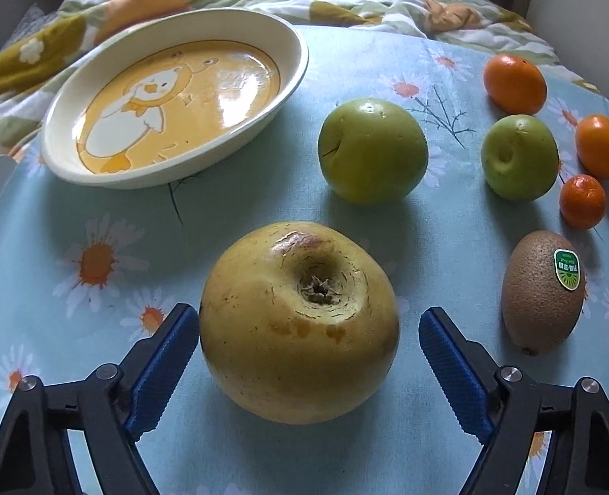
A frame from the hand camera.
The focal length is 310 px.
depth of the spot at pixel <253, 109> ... 18.5 cm
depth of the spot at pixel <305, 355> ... 7.6 cm
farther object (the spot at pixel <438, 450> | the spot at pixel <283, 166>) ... The spot at pixel <283, 166>
